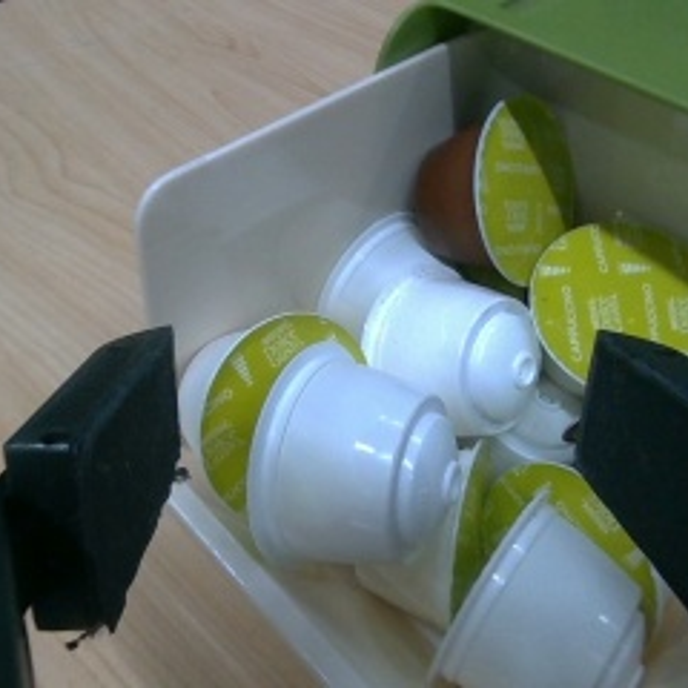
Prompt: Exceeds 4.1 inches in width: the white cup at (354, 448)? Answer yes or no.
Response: no

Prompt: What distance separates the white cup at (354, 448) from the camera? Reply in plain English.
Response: The range from the camera to the white cup at (354, 448) is 4.9 inches.

